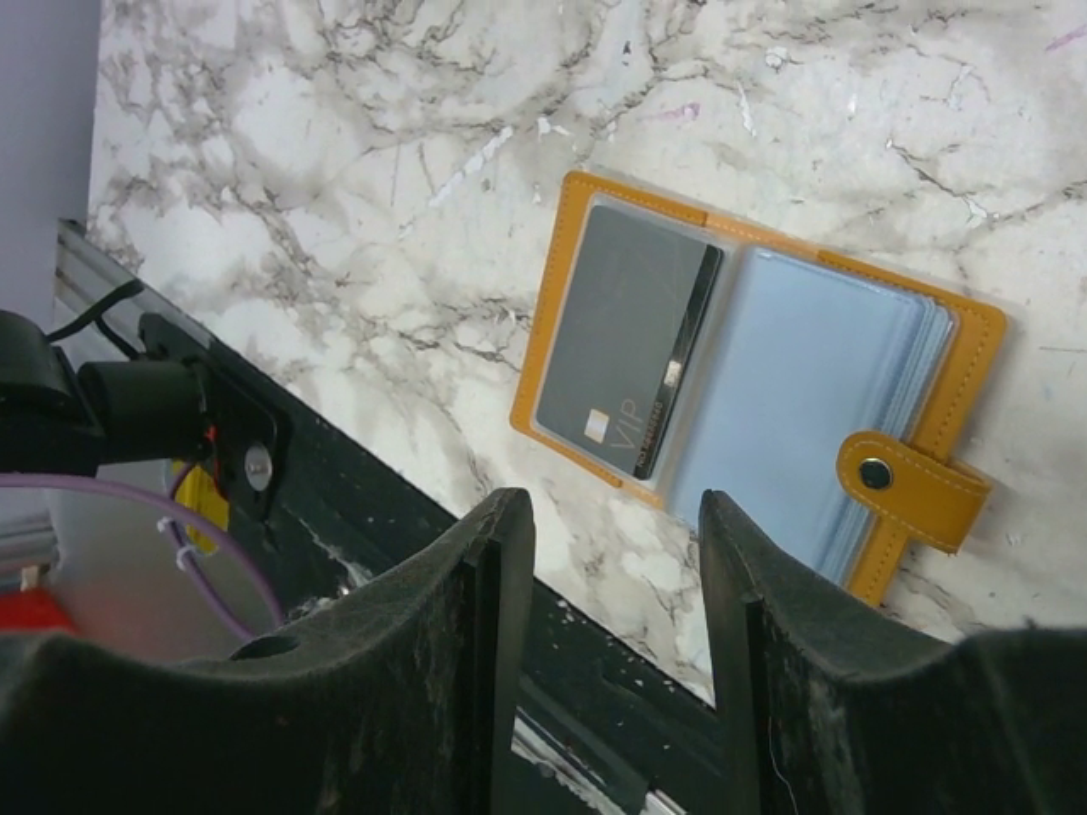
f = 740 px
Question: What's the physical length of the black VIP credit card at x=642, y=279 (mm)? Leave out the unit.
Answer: 86

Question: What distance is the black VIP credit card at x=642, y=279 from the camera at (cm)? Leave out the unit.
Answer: 25.2

